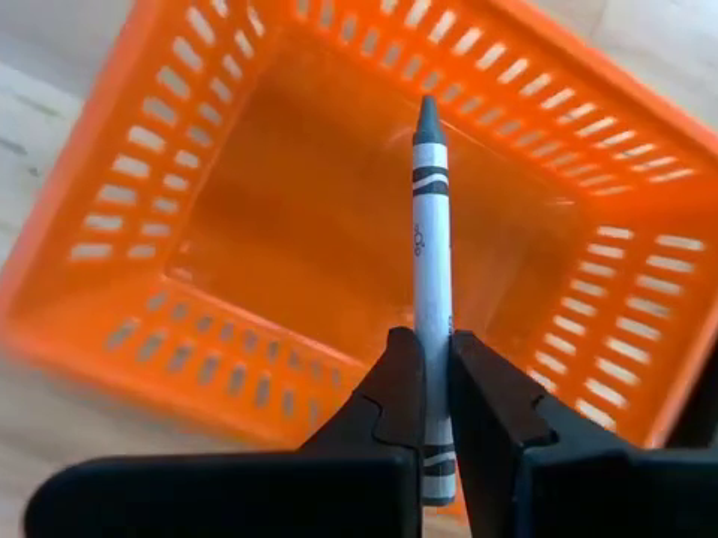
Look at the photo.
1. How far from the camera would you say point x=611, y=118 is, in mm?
118 mm or so.
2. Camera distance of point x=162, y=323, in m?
About 0.130 m.
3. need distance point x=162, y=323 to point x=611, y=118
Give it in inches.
Straight line: 5.0 in.
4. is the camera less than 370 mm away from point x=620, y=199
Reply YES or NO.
YES
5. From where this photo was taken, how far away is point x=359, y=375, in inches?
That's 6.3 in.
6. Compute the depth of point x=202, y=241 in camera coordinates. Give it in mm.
About 150 mm from the camera.
